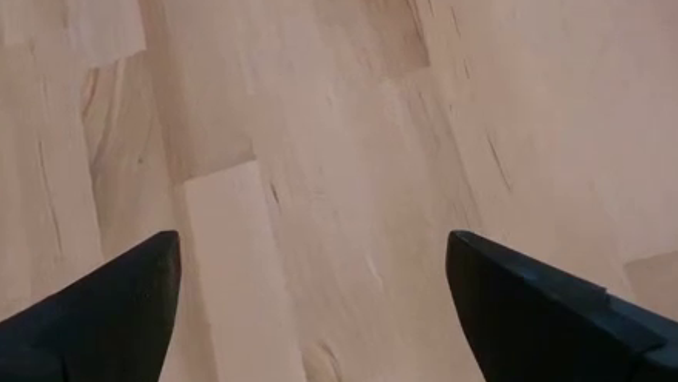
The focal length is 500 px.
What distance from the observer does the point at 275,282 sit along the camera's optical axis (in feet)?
0.779

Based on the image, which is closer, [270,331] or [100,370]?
[100,370]

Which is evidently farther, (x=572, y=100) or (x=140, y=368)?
(x=572, y=100)

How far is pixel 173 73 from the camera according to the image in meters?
0.259

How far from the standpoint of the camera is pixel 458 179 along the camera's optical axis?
0.233m

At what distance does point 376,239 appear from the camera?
234 mm

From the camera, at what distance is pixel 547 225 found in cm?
22.6

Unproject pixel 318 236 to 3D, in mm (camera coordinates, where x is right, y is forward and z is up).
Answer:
(-11, 238, -21)

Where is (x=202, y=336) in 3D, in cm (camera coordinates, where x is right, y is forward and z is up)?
(-6.6, 23.8, -7.0)

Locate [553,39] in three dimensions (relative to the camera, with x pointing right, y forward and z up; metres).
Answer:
(0.096, 0.236, 0.069)

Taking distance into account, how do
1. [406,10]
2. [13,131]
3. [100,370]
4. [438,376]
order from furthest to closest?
1. [13,131]
2. [406,10]
3. [438,376]
4. [100,370]

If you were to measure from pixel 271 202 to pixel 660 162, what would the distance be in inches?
6.55

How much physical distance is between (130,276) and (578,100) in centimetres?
21.2

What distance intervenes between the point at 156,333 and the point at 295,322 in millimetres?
152

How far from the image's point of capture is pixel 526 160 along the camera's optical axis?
231 mm

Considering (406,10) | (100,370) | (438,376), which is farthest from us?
(406,10)

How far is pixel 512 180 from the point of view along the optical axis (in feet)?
0.756

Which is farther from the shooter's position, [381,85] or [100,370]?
[381,85]

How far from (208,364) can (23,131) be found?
170mm

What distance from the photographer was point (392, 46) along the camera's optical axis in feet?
0.804

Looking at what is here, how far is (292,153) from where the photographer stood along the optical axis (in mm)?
245

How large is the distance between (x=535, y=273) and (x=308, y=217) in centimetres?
15.8

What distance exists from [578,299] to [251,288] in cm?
18.0
